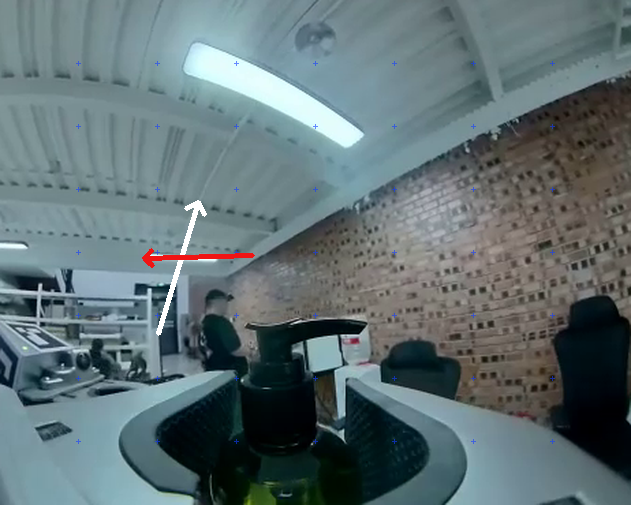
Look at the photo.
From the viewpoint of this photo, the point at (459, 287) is 2.1 meters away.
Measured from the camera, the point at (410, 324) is 2.4 meters away.
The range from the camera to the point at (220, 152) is 2.8 meters.
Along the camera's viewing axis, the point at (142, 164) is 2.5 meters out.
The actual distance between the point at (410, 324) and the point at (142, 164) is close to 4.5 meters.
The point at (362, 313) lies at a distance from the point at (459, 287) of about 1.4 meters.
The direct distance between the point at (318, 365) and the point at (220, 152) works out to 3.5 meters.
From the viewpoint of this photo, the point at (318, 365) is 2.8 meters away.
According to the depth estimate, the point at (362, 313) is 3.0 meters from the camera.
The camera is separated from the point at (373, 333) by 2.8 meters.
